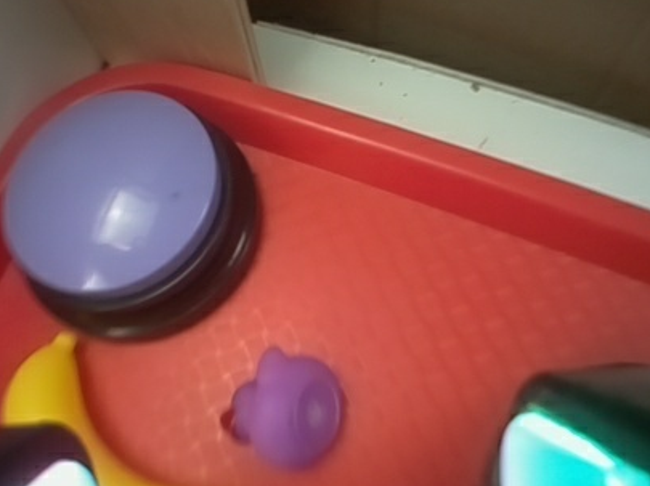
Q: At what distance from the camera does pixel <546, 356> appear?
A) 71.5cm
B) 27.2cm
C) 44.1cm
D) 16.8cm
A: D
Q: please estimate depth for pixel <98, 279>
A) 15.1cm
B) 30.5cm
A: A
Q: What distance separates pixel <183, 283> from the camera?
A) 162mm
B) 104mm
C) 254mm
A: A
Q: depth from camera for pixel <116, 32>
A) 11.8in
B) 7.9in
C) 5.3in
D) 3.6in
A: B
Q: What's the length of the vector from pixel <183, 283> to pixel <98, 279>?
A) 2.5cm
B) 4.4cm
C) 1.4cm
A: A
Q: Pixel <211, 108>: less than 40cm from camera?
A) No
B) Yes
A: B
